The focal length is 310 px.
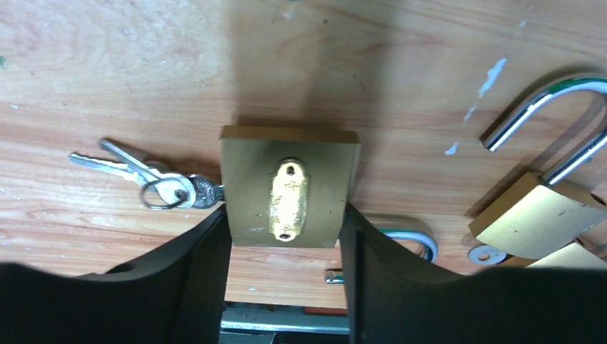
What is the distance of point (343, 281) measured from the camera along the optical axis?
97 mm

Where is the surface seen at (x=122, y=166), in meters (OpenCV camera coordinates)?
(-0.077, -0.001, 0.131)

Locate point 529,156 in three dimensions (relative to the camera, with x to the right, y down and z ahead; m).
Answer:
(0.101, -0.006, 0.135)

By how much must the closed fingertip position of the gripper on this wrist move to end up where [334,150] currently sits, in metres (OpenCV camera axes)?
(0.018, -0.027, -0.036)

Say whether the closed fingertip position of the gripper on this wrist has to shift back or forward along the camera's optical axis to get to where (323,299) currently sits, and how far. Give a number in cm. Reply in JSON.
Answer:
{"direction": "forward", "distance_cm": 6.4}

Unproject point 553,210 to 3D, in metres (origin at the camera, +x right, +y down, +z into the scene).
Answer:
(0.112, 0.018, 0.135)

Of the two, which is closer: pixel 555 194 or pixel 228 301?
pixel 228 301

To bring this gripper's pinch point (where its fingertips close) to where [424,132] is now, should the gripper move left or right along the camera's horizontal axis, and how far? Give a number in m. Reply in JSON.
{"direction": "right", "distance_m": 0.056}

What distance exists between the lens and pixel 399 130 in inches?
4.89

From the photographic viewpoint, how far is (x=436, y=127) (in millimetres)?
124

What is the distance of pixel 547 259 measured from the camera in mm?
164

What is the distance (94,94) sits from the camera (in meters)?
0.110

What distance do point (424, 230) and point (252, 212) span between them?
96 mm

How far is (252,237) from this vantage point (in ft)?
0.450

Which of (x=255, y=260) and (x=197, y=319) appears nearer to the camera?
(x=197, y=319)

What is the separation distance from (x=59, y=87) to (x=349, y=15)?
10.4 cm

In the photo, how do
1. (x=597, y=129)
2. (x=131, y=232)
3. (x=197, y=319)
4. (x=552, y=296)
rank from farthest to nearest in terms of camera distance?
(x=131, y=232)
(x=597, y=129)
(x=197, y=319)
(x=552, y=296)

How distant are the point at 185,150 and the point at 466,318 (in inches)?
4.62

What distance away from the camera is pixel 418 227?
6.49 inches

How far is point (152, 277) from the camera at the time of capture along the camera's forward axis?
0.060 metres

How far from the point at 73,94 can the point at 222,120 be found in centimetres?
5.4

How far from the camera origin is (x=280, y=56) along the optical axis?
0.339 ft

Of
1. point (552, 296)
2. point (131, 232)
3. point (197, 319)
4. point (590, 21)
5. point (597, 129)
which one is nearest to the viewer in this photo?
point (552, 296)

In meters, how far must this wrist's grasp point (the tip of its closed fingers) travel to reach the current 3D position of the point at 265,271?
0.060
